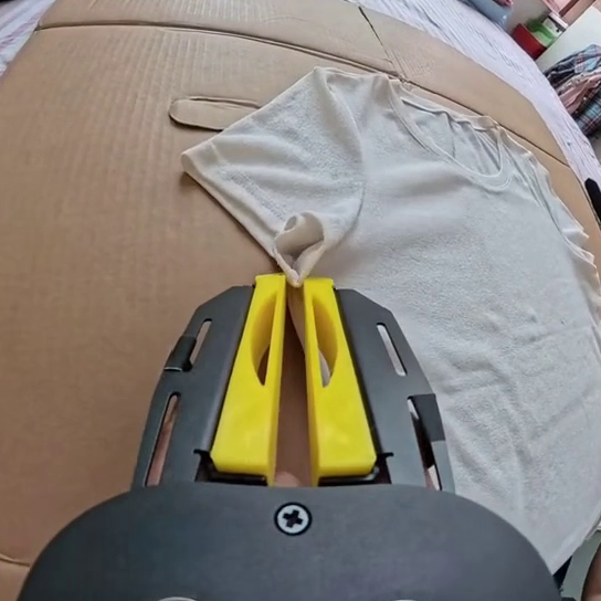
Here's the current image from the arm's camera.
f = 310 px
(1) Tell me if the spot at pixel (196, 168) is nearer to the camera than 0.5 metres.
A: Yes B: No
Solution: A
(2) Depth estimate for the spot at pixel (472, 444), please.
A: 0.584 metres B: 0.123 metres C: 1.273 metres D: 0.268 metres
Solution: D
(3) Depth of the spot at pixel (308, 177) from the viewer?
A: 0.283 metres B: 0.146 metres C: 0.548 metres
Solution: A
(4) Find the distance between the spot at pixel (99, 171) and the spot at pixel (488, 480).
A: 0.238 metres B: 0.478 metres C: 0.337 metres D: 0.168 metres
Solution: B
(5) Compute the depth of the spot at pixel (99, 171) in camera coordinates.
A: 0.023 metres B: 0.048 metres C: 0.102 metres D: 0.217 metres
Solution: D
